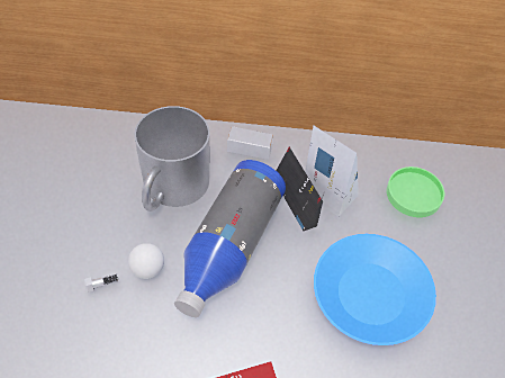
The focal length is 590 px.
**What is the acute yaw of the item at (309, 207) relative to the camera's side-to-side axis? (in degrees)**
66

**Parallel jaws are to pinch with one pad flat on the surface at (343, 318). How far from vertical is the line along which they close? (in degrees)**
32

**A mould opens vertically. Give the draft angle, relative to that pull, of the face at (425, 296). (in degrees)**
56

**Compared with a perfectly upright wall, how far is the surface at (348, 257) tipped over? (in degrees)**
58

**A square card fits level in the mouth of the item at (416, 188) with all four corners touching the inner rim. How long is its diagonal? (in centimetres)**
7

